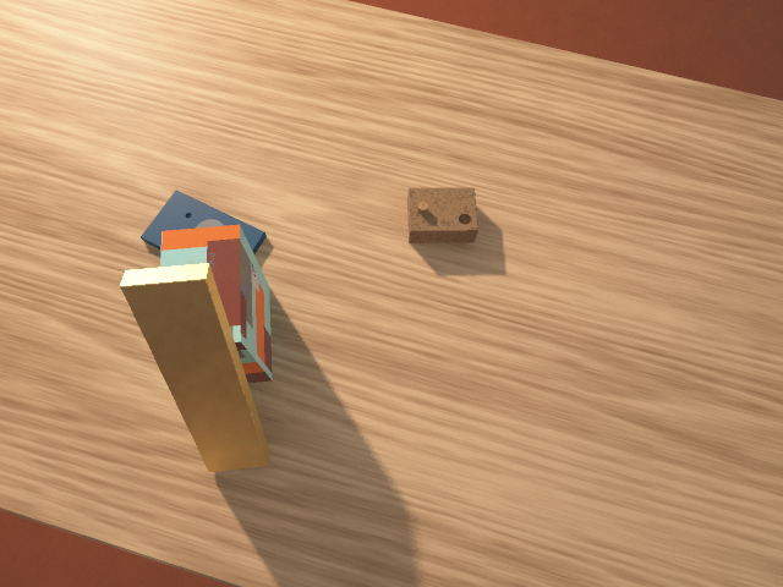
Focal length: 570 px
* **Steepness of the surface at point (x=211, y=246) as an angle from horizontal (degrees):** 0
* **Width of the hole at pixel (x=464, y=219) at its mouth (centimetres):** 1.1
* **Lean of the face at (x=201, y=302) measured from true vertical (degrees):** 26
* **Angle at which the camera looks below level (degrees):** 69
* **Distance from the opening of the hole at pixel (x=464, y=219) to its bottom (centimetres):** 0.5
